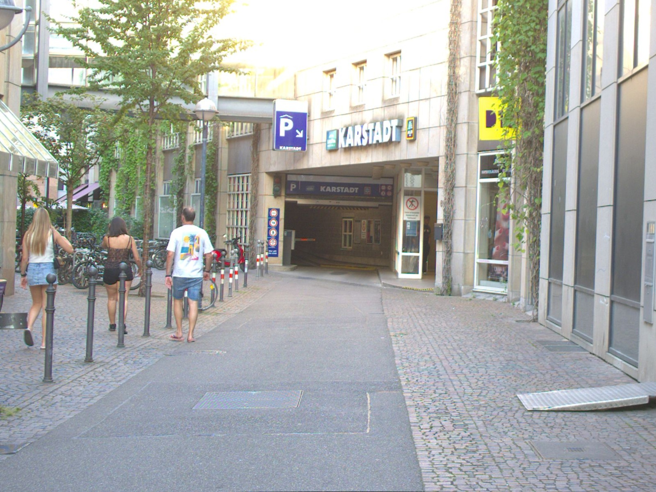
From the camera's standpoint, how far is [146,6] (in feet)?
98.9

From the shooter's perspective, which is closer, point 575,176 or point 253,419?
point 253,419

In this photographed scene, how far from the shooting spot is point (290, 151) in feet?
149

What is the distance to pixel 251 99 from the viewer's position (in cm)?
4336

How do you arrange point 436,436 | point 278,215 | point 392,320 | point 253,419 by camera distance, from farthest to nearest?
point 278,215, point 392,320, point 253,419, point 436,436

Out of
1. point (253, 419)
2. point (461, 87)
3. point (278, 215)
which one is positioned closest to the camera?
point (253, 419)

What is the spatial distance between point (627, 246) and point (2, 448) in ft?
25.6

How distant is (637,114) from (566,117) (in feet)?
21.7

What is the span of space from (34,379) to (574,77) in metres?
11.2

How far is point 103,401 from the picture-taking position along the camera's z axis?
12.8 meters

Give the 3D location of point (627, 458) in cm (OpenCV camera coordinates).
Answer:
(202, 142, 947)

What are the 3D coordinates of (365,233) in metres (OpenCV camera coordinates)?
(1.39, -0.46, 52.68)

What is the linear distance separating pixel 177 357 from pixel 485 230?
16.4 meters

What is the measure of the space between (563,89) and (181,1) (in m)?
11.0

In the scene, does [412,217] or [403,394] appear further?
[412,217]

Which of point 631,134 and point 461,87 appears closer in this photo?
point 631,134

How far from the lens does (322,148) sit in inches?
1667

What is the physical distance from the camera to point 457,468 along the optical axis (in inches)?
351

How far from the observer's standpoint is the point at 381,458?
9.22 meters

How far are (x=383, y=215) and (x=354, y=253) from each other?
3.30m

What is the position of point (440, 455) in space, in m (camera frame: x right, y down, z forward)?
(0.76, 1.40, 9.45)

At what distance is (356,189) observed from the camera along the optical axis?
46.7m

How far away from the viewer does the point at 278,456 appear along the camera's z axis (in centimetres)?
948
